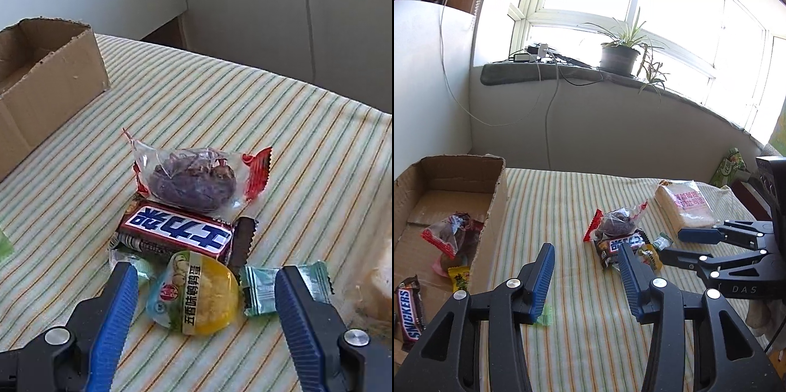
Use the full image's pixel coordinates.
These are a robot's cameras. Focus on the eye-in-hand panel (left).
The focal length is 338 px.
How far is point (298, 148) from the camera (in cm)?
22.2
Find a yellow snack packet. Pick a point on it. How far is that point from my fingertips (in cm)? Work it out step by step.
Where the fingertips would meet: at (205, 280), depth ≈ 12.9 cm
Yellow snack packet: at (200, 295), depth ≈ 15.3 cm
Ahead = object depth - fingertip depth = 15.3 - 12.9 = 2.4 cm
Right of the fingertips ≈ -0.2 cm
Down from the fingertips ≈ 1.5 cm
Distance = sqrt(ahead^2 + right^2 + down^2) = sqrt(2.4^2 + (-0.2)^2 + 1.5^2) = 2.8 cm
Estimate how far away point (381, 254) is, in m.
0.135
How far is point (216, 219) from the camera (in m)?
0.178
